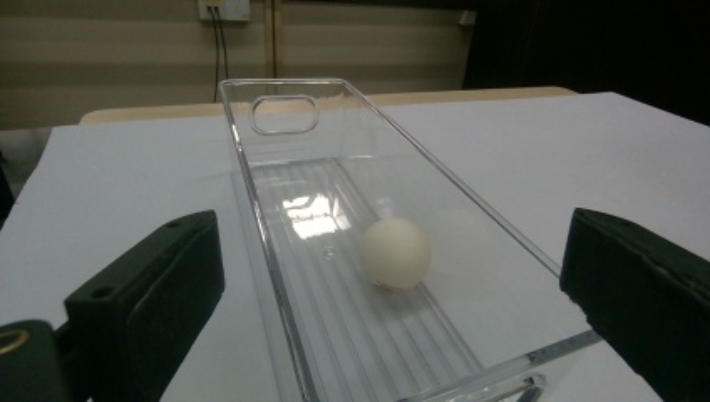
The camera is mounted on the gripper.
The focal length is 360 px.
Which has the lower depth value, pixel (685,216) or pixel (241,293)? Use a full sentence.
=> Looking at pixel (685,216) and pixel (241,293), what sits nearer the lens is pixel (241,293).
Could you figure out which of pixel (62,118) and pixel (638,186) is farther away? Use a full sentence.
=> Comparing how far pixel (62,118) and pixel (638,186) are from the camera, the farther is pixel (62,118).
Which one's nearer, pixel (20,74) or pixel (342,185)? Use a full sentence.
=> The nearer to the camera, of pixel (20,74) and pixel (342,185), is pixel (342,185).
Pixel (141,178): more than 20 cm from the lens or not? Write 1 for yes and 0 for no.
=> 1
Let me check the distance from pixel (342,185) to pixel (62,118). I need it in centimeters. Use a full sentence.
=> The straight-line distance between pixel (342,185) and pixel (62,118) is 141.5 cm.
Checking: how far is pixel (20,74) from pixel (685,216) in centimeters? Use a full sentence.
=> The distance from pixel (20,74) to pixel (685,216) is 164.3 cm.
